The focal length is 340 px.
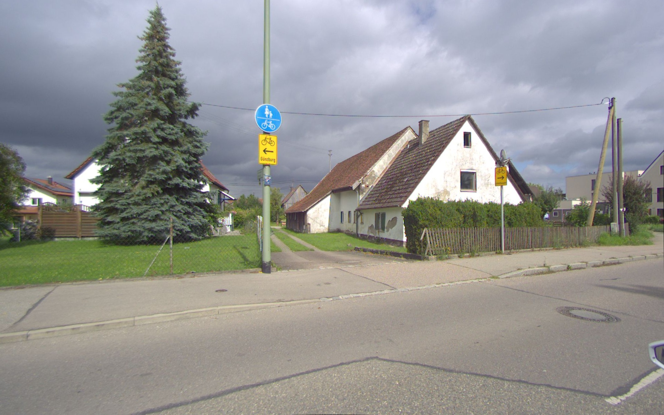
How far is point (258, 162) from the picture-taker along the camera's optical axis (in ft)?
24.0

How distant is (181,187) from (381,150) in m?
14.8

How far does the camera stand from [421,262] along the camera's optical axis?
29.6 ft

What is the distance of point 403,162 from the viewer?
2331 centimetres

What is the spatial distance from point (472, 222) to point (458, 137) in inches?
342

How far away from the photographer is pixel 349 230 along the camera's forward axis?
28.0 m

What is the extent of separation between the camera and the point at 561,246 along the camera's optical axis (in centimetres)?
1377

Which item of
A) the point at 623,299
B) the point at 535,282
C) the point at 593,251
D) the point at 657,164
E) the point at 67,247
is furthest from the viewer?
the point at 657,164

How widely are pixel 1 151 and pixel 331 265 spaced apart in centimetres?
1833

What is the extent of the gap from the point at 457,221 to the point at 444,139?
335 inches

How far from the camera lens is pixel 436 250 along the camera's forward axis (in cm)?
1024

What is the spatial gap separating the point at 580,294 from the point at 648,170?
74.0 metres

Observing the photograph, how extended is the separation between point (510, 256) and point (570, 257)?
1779mm

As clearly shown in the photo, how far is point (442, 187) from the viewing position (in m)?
19.8

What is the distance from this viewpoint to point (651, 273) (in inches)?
332

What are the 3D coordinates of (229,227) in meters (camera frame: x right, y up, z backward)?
(-9.78, -1.53, -31.78)

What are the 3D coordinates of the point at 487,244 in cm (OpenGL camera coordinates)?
(519, -113, -1159)

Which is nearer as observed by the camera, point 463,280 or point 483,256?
point 463,280

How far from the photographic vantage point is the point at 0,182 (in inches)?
640

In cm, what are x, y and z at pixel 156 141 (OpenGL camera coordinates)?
(-933, 343, -1781)

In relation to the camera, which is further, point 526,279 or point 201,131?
point 201,131

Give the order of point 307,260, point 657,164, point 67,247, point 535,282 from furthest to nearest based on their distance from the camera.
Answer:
point 657,164, point 67,247, point 307,260, point 535,282

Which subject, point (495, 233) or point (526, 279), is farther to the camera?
point (495, 233)
